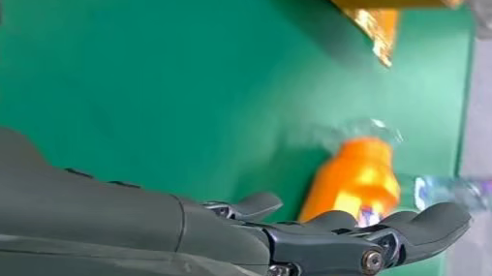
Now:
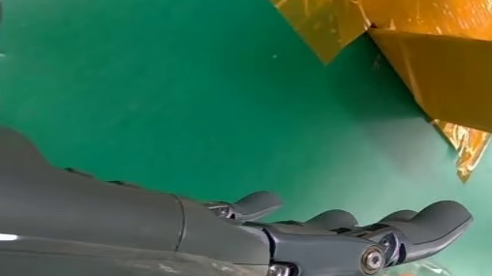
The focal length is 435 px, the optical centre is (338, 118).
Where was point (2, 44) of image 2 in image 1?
out of view
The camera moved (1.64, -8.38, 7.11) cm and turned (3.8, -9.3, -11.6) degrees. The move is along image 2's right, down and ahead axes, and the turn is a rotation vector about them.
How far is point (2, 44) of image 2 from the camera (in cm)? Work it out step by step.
Same point in image 1: out of view, so can't triangulate
Estimated depth: about 22.6 cm
